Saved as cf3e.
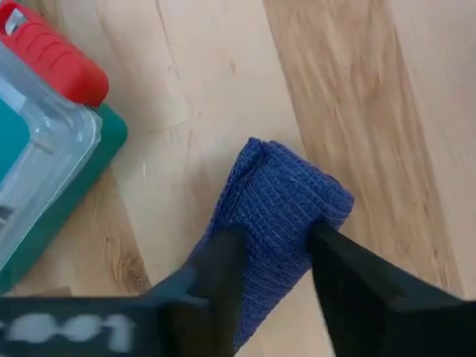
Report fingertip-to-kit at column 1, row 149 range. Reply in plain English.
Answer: The gap is 10.0 centimeters.
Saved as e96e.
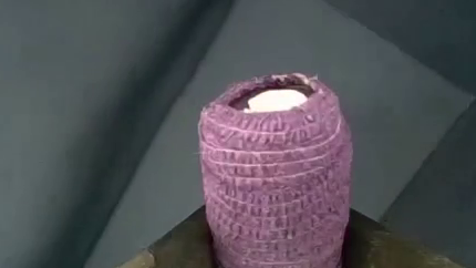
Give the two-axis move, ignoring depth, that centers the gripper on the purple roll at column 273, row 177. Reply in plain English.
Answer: Move 0.4 centimeters left and 2.5 centimeters up to align with the purple roll at column 273, row 177.
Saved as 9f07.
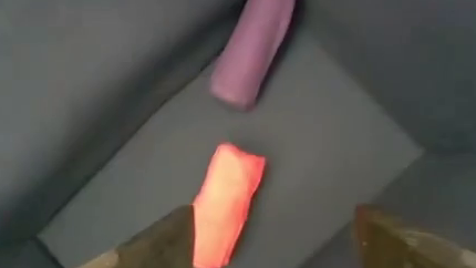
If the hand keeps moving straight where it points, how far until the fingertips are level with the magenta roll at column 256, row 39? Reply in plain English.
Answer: I'd say 21.2 centimeters.
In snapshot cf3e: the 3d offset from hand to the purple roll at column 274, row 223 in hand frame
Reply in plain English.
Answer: 0.2 centimeters left, 0.3 centimeters up and 0.4 centimeters forward, relative to the hand.
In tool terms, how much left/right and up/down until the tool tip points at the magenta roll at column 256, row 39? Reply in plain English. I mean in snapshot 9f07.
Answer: Jog 0.2 centimeters left and 4.7 centimeters up.
